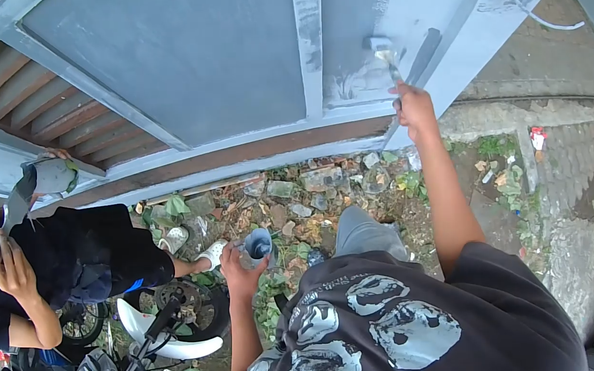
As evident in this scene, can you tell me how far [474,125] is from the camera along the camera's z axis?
1.47 meters

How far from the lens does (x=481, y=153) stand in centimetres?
152.6

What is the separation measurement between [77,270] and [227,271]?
16.10 inches

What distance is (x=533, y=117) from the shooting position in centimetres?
147.3

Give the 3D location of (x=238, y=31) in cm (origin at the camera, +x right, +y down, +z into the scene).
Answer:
(-11.3, -30.2, 51.1)

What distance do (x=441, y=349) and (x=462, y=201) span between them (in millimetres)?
292

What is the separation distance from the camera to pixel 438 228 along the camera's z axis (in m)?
0.44

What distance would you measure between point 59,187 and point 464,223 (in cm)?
77.8

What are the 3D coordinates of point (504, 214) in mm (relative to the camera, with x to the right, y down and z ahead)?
(1302, 156, 1510)

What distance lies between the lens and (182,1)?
392 millimetres

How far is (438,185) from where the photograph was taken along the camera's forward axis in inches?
17.51

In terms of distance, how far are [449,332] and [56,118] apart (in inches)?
37.45

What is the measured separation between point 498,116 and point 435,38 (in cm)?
124.5

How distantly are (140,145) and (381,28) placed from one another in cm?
87.0

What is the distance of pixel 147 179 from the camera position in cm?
133.0

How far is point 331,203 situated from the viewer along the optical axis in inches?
58.39

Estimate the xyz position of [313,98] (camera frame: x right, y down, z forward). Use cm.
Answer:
(5.0, -25.8, 84.6)

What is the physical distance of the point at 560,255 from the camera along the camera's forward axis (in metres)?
1.38
